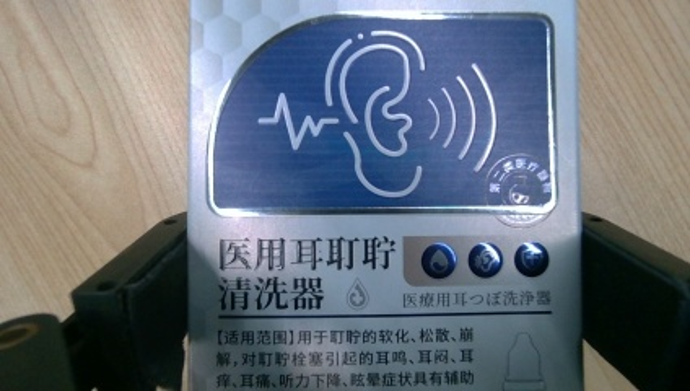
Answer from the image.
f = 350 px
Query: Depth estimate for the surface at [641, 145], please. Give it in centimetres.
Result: About 11.1 centimetres.
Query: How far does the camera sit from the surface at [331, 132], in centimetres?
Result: About 7.3 centimetres.
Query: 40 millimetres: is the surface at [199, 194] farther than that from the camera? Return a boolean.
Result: True
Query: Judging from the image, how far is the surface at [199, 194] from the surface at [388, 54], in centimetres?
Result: About 4.9 centimetres.
